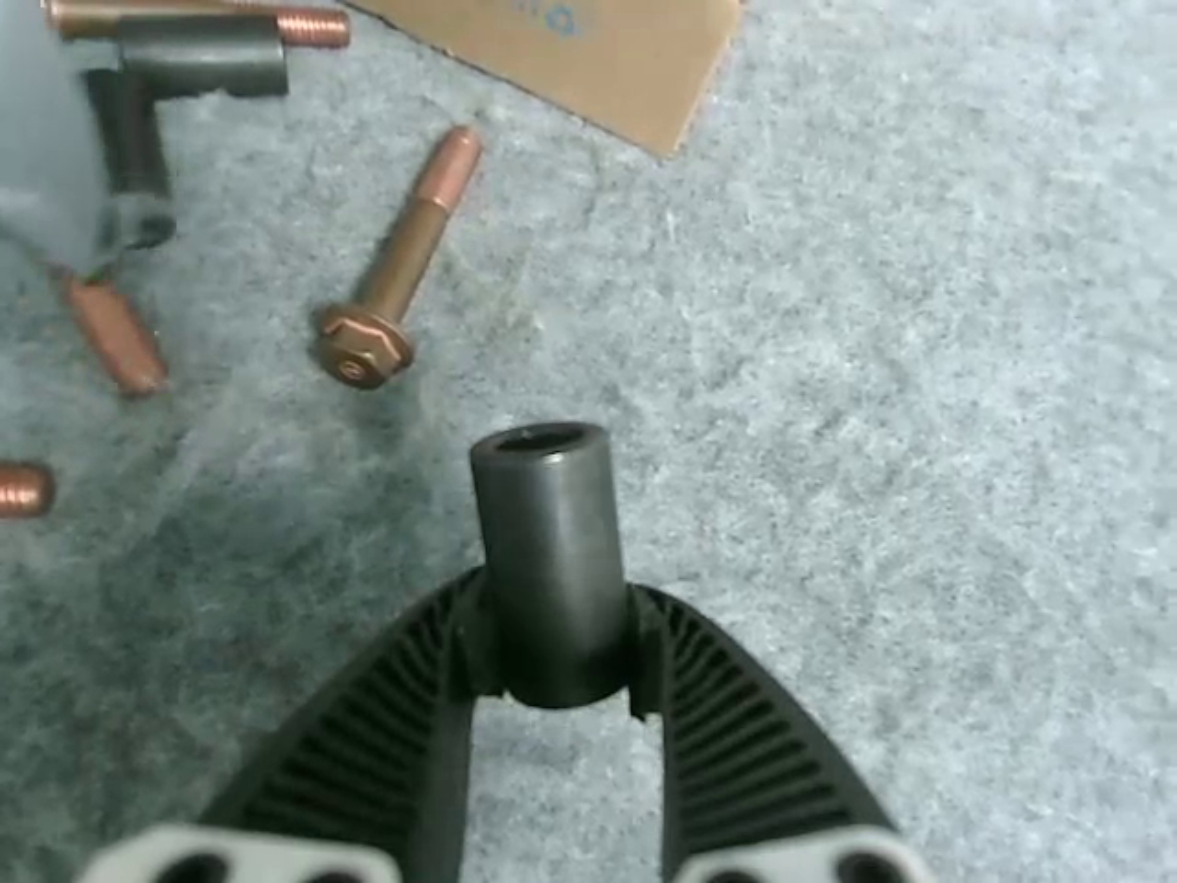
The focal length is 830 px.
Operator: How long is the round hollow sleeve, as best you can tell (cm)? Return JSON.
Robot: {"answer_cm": 4.0}
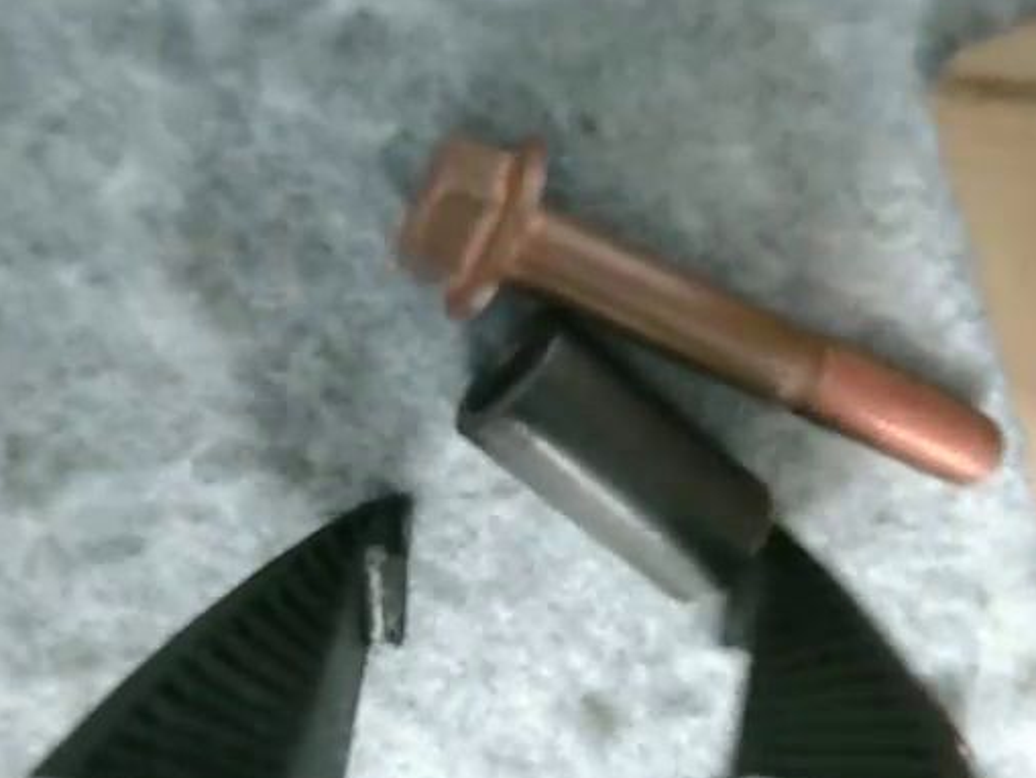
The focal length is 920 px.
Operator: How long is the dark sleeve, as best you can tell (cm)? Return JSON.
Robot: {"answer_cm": 3.6}
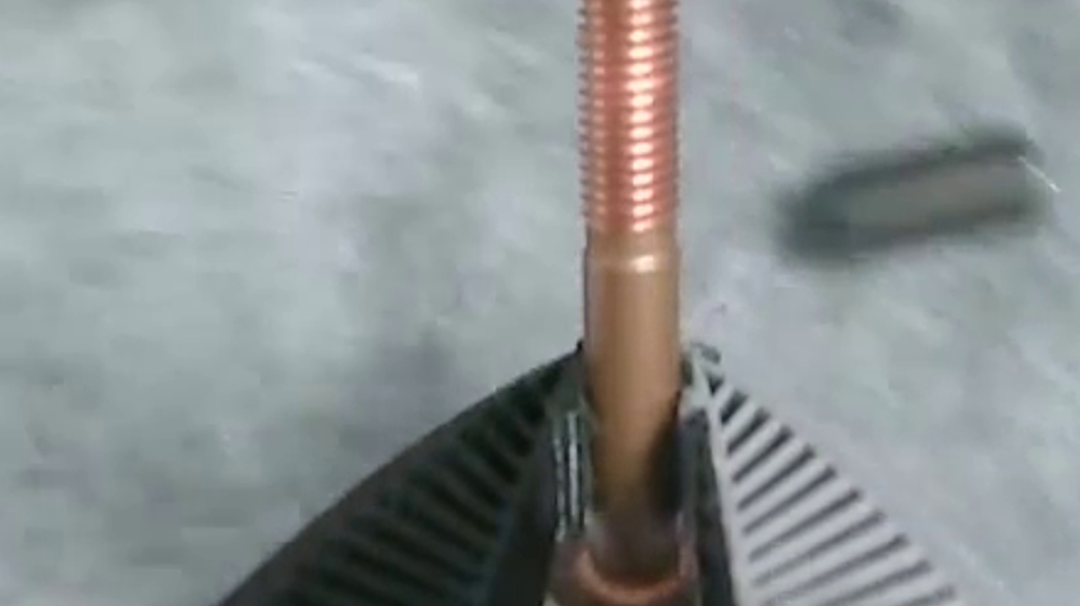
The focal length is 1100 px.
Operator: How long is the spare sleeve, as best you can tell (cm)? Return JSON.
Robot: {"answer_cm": 4.7}
